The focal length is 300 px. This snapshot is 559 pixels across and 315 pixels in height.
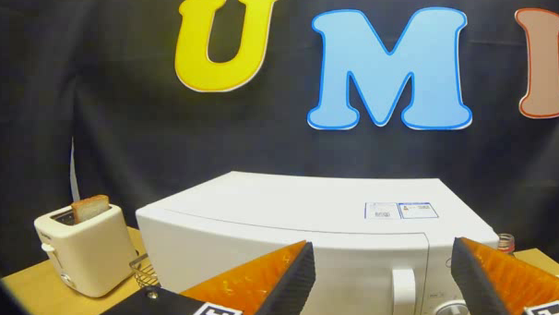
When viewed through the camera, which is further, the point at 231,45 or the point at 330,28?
the point at 231,45

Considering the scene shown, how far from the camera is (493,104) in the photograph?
48.4 centimetres

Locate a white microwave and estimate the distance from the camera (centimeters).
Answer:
(348, 285), 26.0 centimeters

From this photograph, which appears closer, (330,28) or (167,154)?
(330,28)

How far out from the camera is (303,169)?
651 mm

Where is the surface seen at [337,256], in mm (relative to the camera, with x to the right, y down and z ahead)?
(46, 103, 258)

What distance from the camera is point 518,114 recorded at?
0.470 m

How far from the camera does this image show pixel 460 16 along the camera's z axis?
1.584ft

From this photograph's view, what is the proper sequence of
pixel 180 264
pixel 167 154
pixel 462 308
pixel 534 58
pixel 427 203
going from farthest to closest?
pixel 167 154, pixel 534 58, pixel 427 203, pixel 180 264, pixel 462 308

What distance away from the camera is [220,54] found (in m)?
0.694

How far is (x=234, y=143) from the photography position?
0.702m

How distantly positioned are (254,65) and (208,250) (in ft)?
1.651

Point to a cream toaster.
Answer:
(87, 251)

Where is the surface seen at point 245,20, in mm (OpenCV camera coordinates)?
(-105, -367, 668)

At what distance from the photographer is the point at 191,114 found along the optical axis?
0.733 m

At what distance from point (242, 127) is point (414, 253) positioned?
52.5cm

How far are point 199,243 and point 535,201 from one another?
25.84 inches

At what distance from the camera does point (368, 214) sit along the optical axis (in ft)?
1.102

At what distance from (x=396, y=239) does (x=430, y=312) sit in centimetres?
10.5
